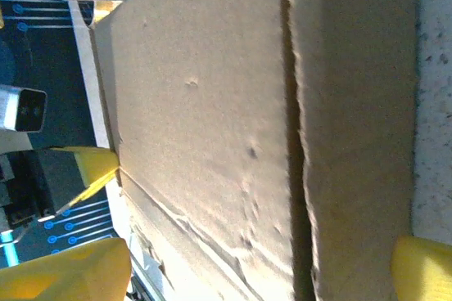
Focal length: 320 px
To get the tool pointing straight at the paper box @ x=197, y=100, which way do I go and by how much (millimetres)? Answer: Left 27 millimetres and up 24 millimetres.
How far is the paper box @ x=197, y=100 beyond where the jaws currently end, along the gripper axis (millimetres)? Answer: 64 millimetres.
